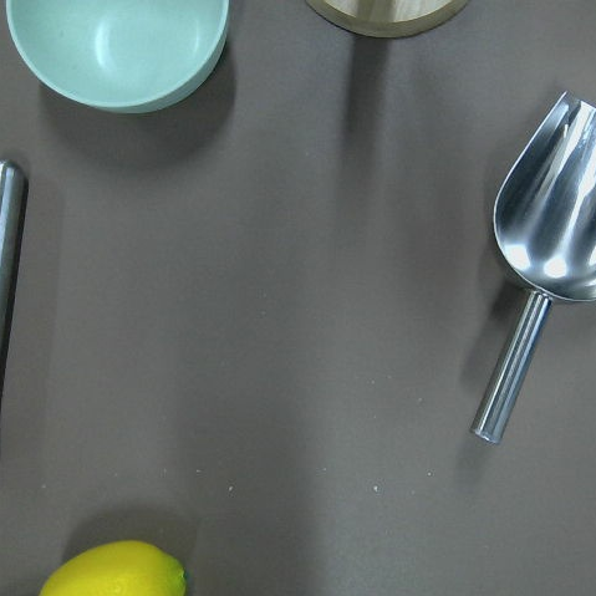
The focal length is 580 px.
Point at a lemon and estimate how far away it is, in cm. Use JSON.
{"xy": [122, 569], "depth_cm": 33.7}
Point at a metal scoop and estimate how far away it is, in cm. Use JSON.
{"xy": [572, 208], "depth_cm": 37.7}
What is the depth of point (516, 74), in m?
0.402
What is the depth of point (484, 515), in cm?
38.7
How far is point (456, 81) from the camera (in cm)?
40.2
